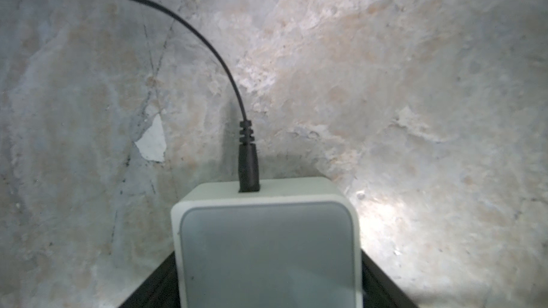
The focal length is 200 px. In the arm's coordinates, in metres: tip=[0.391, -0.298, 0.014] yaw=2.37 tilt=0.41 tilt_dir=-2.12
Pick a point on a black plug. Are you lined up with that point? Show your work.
Black plug: at (248, 165)
Going straight down, the gripper lands at: (263, 248)
Error right in the picture ≈ -0.004 m
Error up in the picture ≈ 0.042 m
Picture right, in the arm's axes = (cos(yaw), sin(yaw)) = (cos(2.37), sin(2.37)) = (-0.717, 0.697)
Picture up, in the arm's axes = (-sin(yaw), cos(yaw)) = (-0.697, -0.717)
Move = error right * picture right + error up * picture up = -0.004 * (-0.717, 0.697) + 0.042 * (-0.697, -0.717) = (-0.026, -0.033) m
Target = tip + move = (0.391, -0.298) + (-0.026, -0.033) = (0.365, -0.331) m
Length of the move = sqrt((-0.026)^2 + (-0.033)^2) = 0.042 m
Lined up (within 0.02 m)? 0.042 >= 0.02, so no
